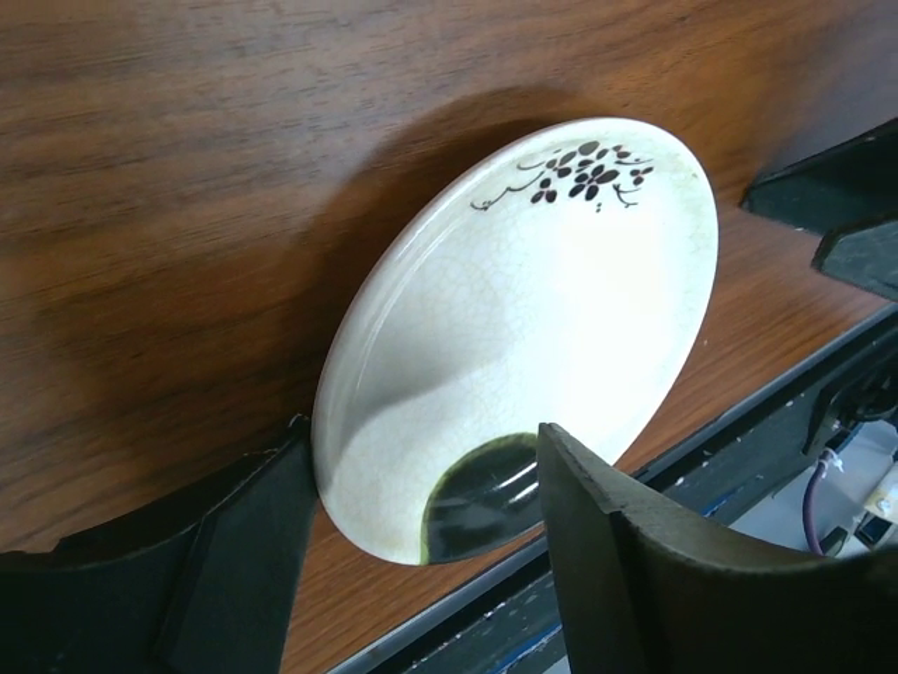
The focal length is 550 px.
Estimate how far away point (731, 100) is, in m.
0.181
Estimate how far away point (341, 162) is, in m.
0.117
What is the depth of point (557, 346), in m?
0.181
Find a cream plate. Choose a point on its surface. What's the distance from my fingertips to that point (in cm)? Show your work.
Where the fingertips would meet: pixel (427, 432), depth ≈ 14.8 cm
Cream plate: pixel (540, 295), depth ≈ 16.5 cm
Forward = object depth - fingertip depth = 16.5 - 14.8 = 1.7 cm
Right of the fingertips ≈ 3.3 cm
Down from the fingertips ≈ -3.8 cm
Distance = √(forward² + right² + down²) = √(1.7² + 3.3² + (-3.8)²) = 5.3 cm
